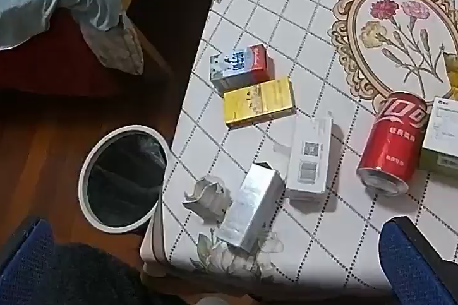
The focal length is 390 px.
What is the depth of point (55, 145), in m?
1.383
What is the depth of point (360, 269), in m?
0.392
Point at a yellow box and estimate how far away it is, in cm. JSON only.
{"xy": [259, 100], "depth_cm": 55.9}
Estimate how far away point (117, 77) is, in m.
1.211
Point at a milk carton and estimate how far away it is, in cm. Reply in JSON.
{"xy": [240, 65], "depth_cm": 58.3}
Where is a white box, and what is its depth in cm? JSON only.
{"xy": [309, 157], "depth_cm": 45.3}
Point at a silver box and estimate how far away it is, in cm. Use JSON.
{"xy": [251, 206], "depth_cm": 45.4}
